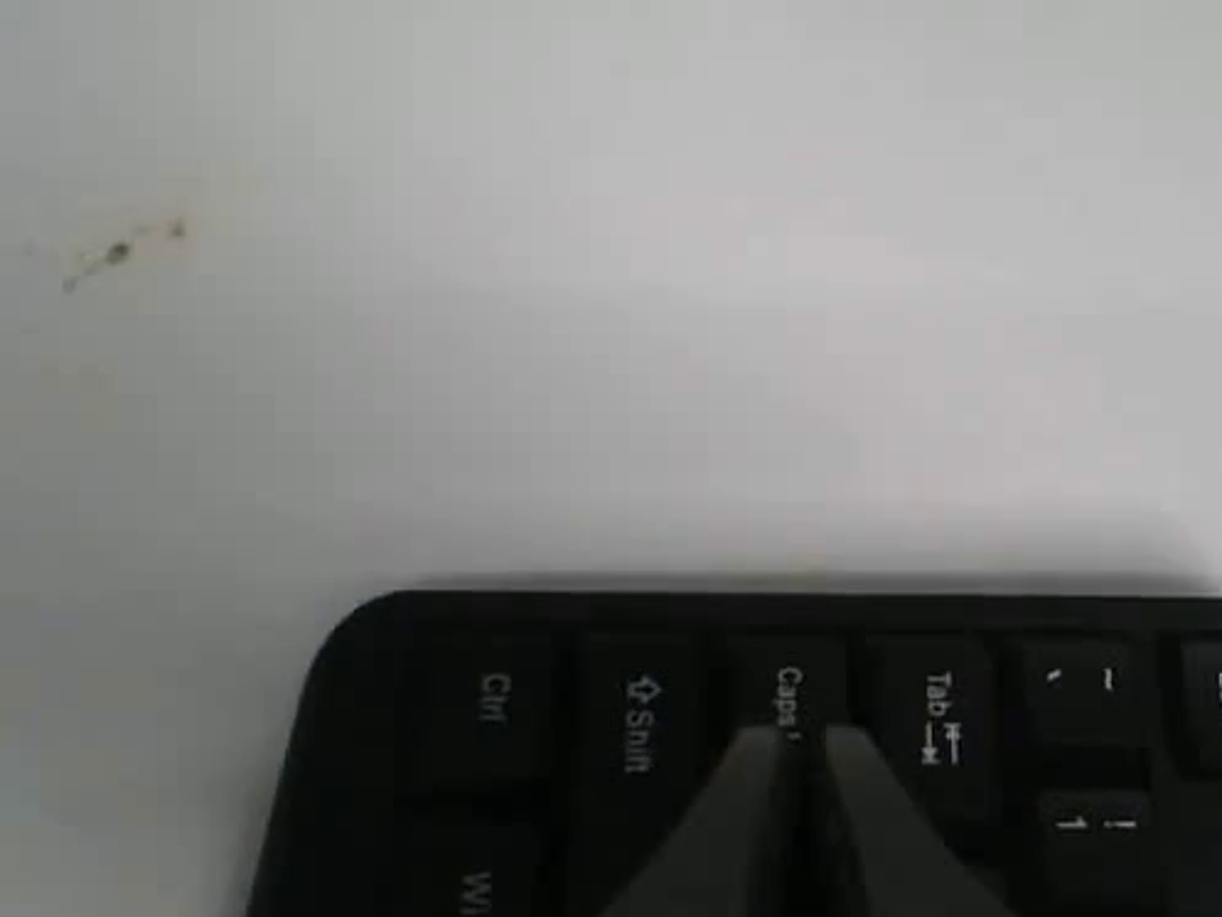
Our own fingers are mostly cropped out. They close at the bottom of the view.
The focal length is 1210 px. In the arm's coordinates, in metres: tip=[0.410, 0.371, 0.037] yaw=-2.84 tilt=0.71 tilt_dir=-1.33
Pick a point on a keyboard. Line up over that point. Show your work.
Keyboard: at (1137, 741)
Where the gripper would land: (772, 906)
Gap right in the image ≈ 0.044 m
Gap up in the image ≈ 0.020 m
Image right, in the arm's axes = (cos(yaw), sin(yaw)) = (cos(-2.84), sin(-2.84)) = (-0.955, -0.297)
Image up, in the arm's axes = (-sin(yaw), cos(yaw)) = (0.297, -0.955)
Move = gap right * image right + gap up * image up = 0.044 * (-0.955, -0.297) + 0.020 * (0.297, -0.955) = (-0.036, -0.032) m
Goal = tip + move = (0.410, 0.371) + (-0.036, -0.032) = (0.374, 0.339) m
Length of the move = sqrt((-0.036)^2 + (-0.032)^2) = 0.048 m
Lined up to begin with (within 0.02 m)? 0.048 >= 0.02, so no
